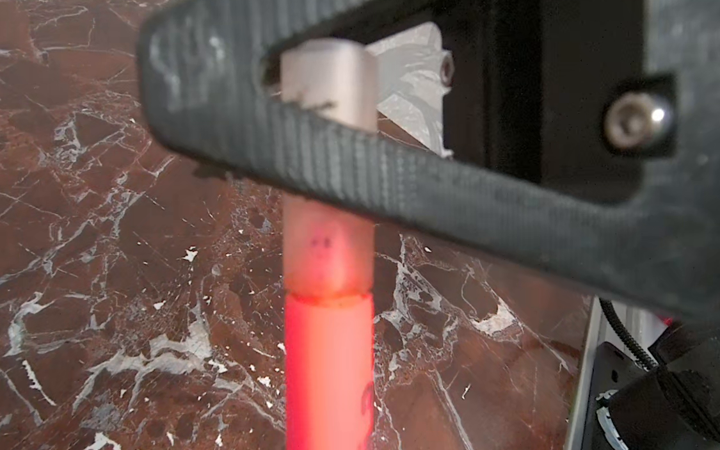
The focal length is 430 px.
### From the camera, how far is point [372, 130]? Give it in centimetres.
6.5 cm

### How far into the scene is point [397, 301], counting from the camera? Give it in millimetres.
388 mm

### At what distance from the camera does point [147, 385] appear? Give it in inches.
9.7 in

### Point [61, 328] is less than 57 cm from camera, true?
yes

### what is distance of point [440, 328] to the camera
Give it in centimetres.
38.6 cm

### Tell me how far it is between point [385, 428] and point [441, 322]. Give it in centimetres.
12.2 cm

